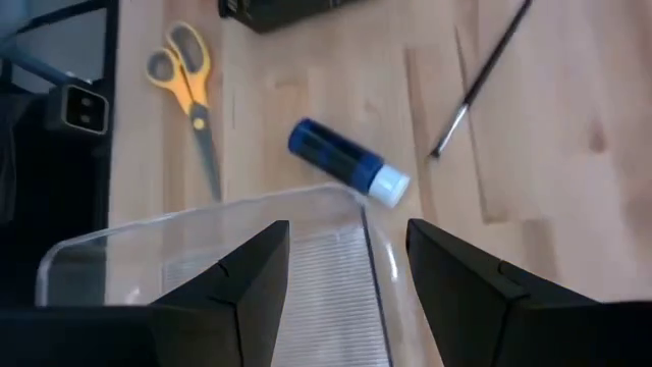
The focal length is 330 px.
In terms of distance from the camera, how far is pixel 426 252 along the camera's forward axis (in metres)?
0.098

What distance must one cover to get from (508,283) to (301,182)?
0.770ft

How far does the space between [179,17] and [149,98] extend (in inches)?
3.75

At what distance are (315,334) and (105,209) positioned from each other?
0.846 ft

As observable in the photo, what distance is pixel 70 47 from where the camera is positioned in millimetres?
404

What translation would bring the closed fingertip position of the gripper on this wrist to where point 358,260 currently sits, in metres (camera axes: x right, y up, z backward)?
(0.016, -0.044, -0.159)

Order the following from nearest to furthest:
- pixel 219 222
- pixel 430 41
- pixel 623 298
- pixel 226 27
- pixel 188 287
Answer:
1. pixel 188 287
2. pixel 623 298
3. pixel 430 41
4. pixel 219 222
5. pixel 226 27

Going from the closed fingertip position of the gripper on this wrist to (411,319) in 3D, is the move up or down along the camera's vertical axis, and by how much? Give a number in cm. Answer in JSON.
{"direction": "down", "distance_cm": 8.5}

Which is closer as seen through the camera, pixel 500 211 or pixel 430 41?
pixel 500 211

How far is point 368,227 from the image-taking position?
270 mm

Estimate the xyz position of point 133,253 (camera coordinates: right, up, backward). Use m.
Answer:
(-0.192, -0.071, -0.332)

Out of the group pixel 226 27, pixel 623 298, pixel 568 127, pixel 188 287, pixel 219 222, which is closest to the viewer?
pixel 188 287

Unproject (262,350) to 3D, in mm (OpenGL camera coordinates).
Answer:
(-14, -39, -77)

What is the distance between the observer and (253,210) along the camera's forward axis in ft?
0.991

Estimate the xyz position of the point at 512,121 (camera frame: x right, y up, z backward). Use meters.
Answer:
(0.144, 0.046, -0.252)

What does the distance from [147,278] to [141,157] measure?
12.4 cm

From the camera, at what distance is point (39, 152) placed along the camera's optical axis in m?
0.380

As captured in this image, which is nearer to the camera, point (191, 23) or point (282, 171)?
point (282, 171)

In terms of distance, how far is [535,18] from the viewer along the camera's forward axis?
25.8 cm

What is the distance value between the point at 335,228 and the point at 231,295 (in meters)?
0.219

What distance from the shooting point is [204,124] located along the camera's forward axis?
32.8 centimetres

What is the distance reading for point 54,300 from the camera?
0.348 meters

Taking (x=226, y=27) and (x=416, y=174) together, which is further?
(x=226, y=27)

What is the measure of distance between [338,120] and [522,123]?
14.4 centimetres

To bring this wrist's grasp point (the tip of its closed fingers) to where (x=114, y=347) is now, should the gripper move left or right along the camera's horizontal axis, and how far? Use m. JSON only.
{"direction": "left", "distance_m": 0.034}

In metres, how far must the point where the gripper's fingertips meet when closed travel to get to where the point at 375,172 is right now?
0.143

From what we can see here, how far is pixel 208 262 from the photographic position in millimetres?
307
